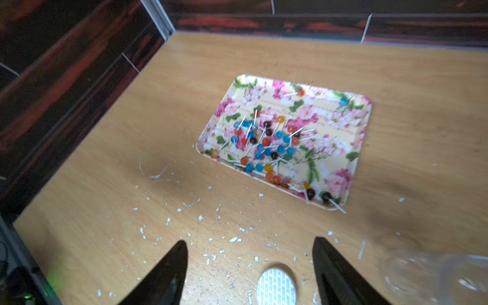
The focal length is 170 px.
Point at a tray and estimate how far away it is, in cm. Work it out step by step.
Pixel: (351, 126)
Edge pixels: (212, 115), (358, 156)
Size in the image = sqrt((358 - 212)^2 + (156 - 115)^2) = 152 px
Actual size ≈ 29.8 cm
Depth = focal length * actual size / size in the image = 170 * 29.8 / 152 = 33.3 cm
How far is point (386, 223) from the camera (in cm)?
23.9
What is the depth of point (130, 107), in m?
0.512
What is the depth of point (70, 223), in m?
0.385
